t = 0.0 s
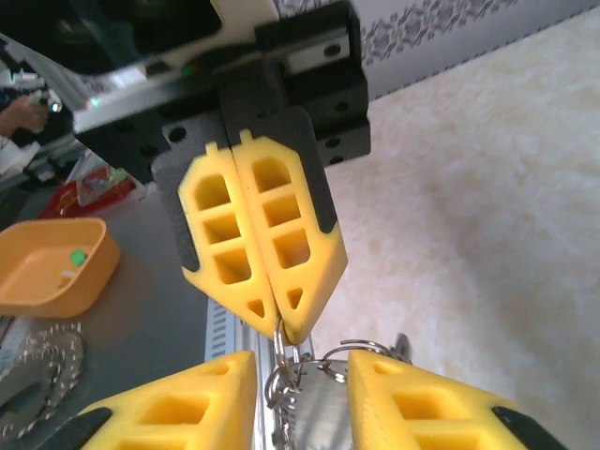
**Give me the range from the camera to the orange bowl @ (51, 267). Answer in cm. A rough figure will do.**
65 cm

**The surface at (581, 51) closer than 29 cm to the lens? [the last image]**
no

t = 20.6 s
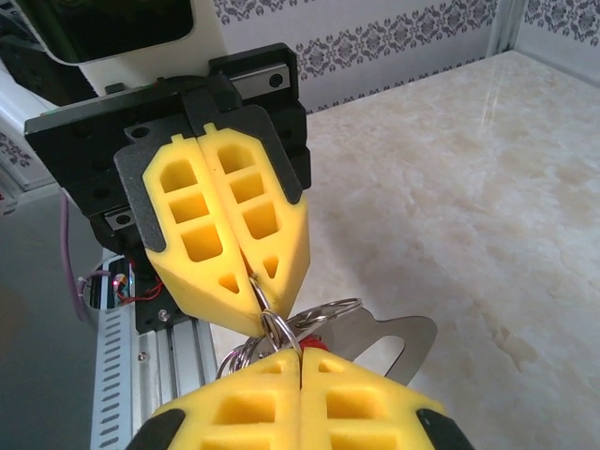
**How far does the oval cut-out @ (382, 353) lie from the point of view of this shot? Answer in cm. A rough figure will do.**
36 cm

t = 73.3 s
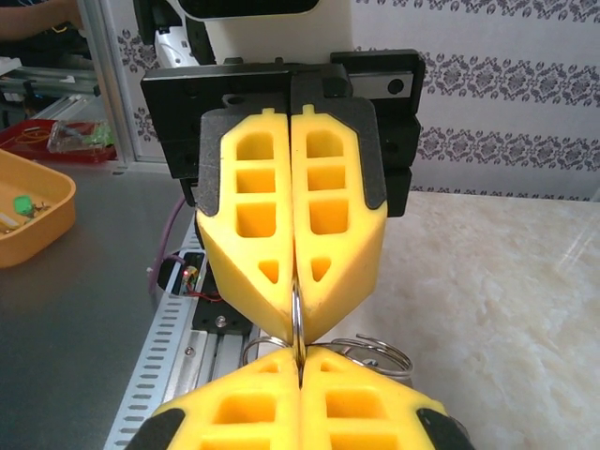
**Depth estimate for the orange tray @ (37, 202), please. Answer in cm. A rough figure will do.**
58 cm

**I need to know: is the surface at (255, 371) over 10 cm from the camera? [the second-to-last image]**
no

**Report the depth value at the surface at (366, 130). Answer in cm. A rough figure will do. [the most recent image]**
11 cm

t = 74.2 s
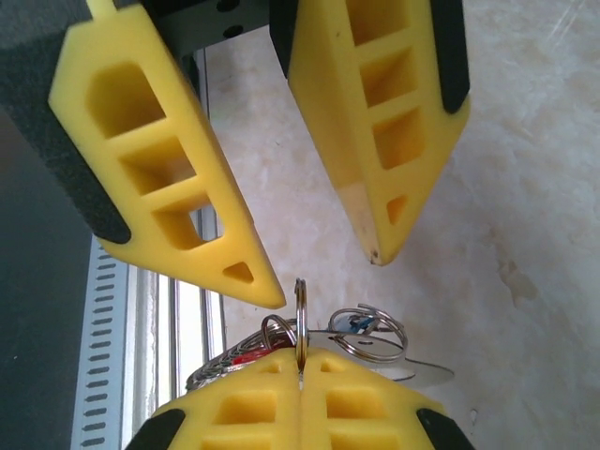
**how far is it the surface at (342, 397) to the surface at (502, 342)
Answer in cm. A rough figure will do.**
31 cm

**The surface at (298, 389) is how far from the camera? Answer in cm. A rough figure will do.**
7 cm

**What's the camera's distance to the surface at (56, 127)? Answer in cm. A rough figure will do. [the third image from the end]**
12 cm

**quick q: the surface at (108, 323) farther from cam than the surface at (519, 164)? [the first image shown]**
yes

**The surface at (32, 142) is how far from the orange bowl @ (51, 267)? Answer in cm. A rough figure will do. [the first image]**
76 cm

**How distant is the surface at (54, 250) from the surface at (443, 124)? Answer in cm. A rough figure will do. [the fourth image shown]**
41 cm

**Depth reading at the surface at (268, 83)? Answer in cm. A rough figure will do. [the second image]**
15 cm

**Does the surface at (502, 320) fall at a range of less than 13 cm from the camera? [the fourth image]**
no

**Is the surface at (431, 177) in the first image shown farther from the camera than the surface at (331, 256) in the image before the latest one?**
yes

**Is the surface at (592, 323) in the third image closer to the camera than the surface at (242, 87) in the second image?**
no

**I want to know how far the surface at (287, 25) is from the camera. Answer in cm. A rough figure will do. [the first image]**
12 cm

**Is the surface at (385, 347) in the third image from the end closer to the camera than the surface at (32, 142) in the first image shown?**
yes

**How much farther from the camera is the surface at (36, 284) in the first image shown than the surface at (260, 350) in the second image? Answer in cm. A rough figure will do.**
52 cm

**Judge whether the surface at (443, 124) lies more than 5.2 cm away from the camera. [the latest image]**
yes

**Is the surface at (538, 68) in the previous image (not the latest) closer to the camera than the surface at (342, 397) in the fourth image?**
no

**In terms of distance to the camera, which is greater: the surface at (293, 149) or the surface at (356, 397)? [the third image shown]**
the surface at (293, 149)

